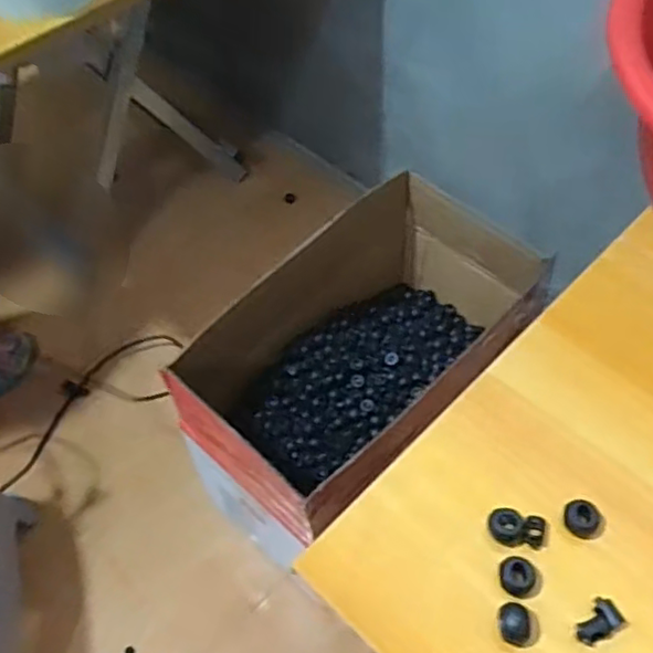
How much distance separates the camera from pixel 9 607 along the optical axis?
77.0cm

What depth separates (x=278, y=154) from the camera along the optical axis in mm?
1220

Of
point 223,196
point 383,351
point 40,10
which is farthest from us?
point 223,196

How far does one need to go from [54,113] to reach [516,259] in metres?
0.769

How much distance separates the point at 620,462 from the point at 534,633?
0.103 m

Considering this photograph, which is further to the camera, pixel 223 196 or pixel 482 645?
pixel 223 196

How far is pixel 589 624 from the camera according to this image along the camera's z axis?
0.320m

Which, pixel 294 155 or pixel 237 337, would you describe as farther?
pixel 294 155

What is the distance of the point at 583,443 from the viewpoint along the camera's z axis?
1.238 feet

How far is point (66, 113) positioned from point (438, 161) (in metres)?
0.596

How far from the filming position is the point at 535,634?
1.061ft

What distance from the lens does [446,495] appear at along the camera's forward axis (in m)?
0.365

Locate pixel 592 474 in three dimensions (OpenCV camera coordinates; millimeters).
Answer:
(140, 78, 368)

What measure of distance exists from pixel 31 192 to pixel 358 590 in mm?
992

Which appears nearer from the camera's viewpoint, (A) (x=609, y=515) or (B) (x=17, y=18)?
(A) (x=609, y=515)

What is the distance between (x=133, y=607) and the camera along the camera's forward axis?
2.670ft

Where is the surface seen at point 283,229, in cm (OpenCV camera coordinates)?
(-7.2, -16.2, 117.2)

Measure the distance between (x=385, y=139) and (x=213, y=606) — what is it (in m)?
0.680

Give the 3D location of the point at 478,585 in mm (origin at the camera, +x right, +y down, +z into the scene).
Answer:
(74, 125, 338)

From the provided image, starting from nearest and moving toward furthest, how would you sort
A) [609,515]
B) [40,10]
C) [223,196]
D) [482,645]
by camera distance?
[482,645]
[609,515]
[40,10]
[223,196]

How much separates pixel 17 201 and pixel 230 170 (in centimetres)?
34.1

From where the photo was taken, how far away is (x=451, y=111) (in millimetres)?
924

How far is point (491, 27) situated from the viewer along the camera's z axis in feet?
2.776
